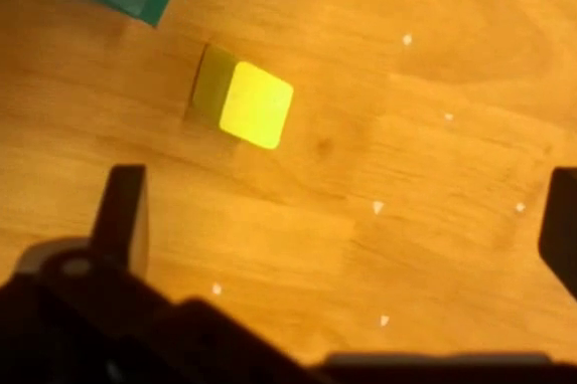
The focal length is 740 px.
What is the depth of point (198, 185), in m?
0.336
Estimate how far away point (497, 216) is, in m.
0.408
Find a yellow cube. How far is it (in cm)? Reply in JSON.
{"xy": [241, 101], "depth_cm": 29.5}
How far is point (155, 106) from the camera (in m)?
0.317
